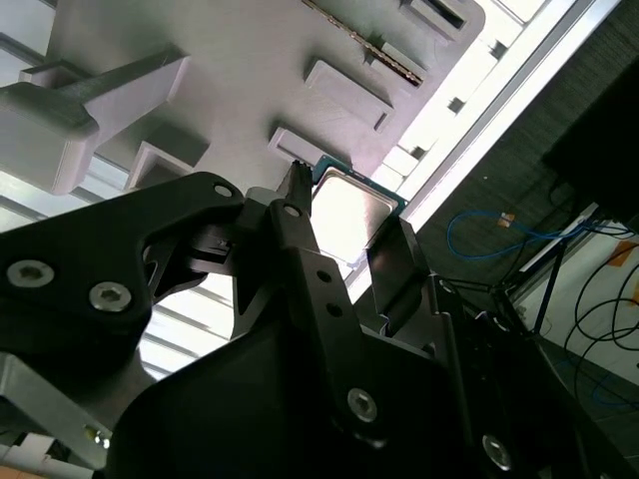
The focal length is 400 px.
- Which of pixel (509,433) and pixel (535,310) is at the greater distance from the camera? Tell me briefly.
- Farther: pixel (535,310)
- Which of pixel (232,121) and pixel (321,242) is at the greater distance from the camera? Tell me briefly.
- Farther: pixel (232,121)
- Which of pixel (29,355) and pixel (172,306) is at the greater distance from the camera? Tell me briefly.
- Farther: pixel (172,306)
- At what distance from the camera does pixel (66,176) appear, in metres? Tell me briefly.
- Roughly 0.136m from the viewpoint.
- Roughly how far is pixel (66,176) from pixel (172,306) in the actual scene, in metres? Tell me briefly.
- Around 0.245m.
